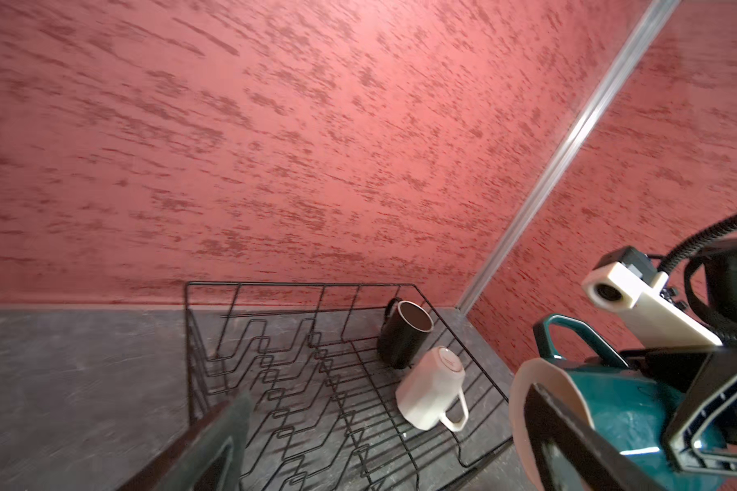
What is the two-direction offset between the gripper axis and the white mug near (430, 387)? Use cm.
To line the gripper up with the white mug near (430, 387) in its own frame, it should move 7.1cm to the right and 29.7cm down.
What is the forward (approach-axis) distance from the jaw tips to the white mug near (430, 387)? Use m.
The white mug near (430, 387) lies ahead of the gripper tips, along the gripper axis, by 0.232m.
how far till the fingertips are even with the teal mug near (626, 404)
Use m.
Counting only the direction the gripper points, the teal mug near (626, 404) is ahead of the jaw tips by 0.042m.
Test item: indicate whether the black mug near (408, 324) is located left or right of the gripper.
The lateral correction needed for the black mug near (408, 324) is to the right.
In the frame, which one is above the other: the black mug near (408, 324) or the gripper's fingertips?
The black mug near (408, 324) appears above the gripper's fingertips in the frame.
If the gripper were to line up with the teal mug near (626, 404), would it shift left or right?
The side of the gripper that the teal mug near (626, 404) is on is the right.
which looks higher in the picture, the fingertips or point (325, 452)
The fingertips are higher in the picture.
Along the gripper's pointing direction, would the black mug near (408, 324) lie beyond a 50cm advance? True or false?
false
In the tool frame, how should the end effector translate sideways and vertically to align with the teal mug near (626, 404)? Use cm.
The alignment correction needed for the teal mug near (626, 404) in gripper coordinates is 14.2cm to the right and 6.4cm down.
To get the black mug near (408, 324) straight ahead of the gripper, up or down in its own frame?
For pointing at the black mug near (408, 324), the required vertical shift in the tool frame is down.
